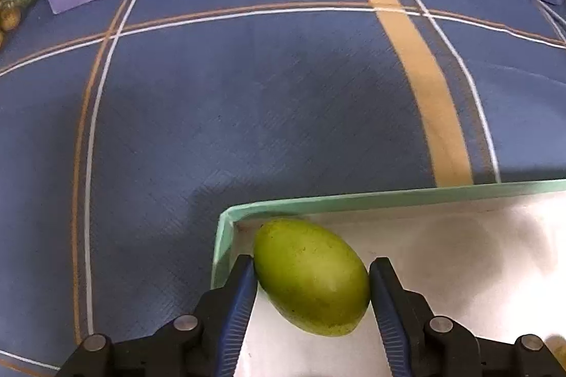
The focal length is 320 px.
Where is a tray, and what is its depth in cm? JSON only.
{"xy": [497, 257], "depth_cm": 14.8}
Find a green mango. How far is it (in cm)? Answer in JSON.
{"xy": [308, 271], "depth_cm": 10.1}
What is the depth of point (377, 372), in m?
0.124
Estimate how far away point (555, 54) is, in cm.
22.5
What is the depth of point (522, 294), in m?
0.141
